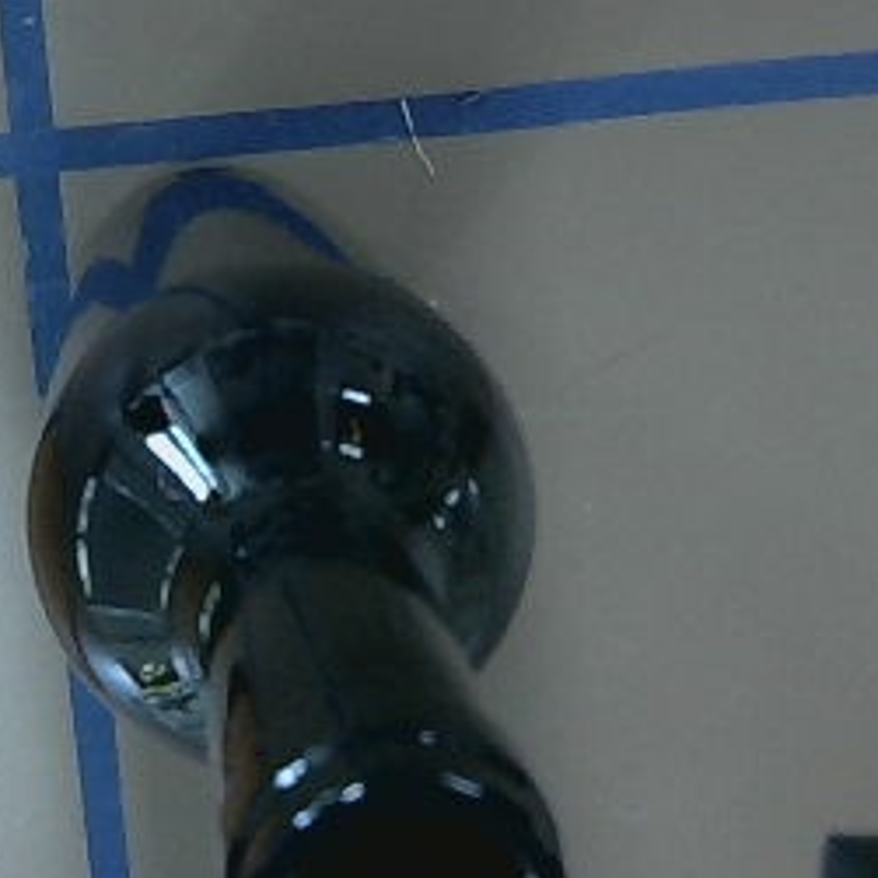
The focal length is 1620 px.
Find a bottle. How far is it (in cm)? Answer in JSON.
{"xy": [281, 491], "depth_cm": 20.1}
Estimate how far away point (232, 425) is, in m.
0.21
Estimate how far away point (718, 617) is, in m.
0.40
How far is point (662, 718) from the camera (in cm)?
40.4
